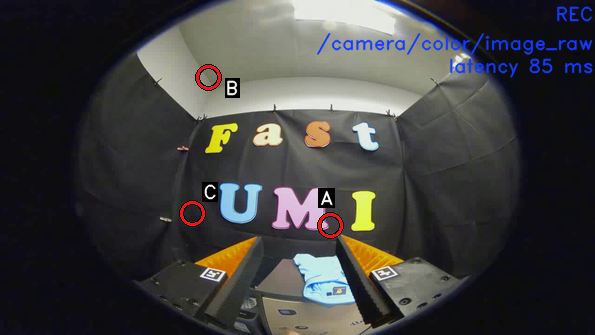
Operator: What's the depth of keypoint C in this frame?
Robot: Estimated at 0.918 m.
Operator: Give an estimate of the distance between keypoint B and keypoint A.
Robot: Roughly 3.180 m in a straight line.
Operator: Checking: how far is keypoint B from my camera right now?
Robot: The camera is 1.837 m from keypoint B.
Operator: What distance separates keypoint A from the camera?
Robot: Roughly 0.886 m.
